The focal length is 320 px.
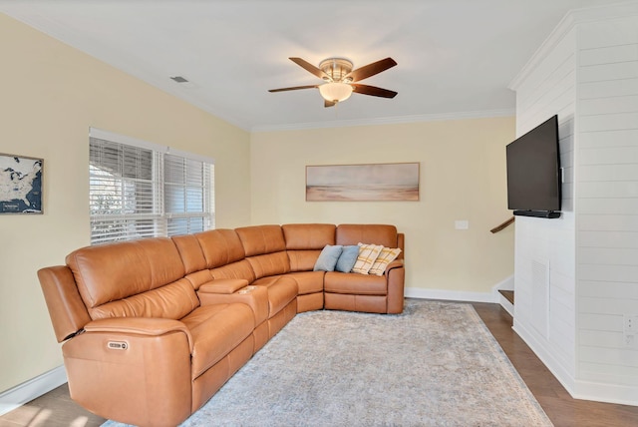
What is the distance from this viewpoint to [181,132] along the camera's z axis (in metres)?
3.92

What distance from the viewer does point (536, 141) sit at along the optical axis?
8.86 ft

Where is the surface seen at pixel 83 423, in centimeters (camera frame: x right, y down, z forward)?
(-148, 132, 202)

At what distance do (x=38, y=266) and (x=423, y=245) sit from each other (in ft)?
14.5

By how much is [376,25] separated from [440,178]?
292 cm

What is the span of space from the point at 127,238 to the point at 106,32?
181cm

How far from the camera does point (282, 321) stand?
3539mm

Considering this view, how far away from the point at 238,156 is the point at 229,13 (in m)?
3.12

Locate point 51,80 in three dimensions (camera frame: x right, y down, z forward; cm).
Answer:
(-206, -102, 248)

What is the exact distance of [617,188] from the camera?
2207mm

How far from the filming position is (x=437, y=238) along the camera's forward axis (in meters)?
4.82

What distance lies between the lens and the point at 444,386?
239 cm

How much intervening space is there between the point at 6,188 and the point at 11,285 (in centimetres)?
67

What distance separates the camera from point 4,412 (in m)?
2.13

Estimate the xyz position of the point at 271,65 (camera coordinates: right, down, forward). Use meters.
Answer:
(-0.45, -1.41, 3.06)

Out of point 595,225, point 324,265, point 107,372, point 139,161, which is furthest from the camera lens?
point 324,265

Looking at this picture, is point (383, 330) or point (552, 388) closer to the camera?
point (552, 388)

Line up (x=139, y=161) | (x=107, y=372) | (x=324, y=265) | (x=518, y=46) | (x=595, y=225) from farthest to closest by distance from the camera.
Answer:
(x=324, y=265) > (x=139, y=161) > (x=518, y=46) > (x=595, y=225) > (x=107, y=372)

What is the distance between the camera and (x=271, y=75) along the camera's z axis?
3.29 meters

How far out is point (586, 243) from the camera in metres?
2.26

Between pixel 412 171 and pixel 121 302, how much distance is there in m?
4.05

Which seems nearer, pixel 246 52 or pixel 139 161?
pixel 246 52

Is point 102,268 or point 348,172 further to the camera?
point 348,172
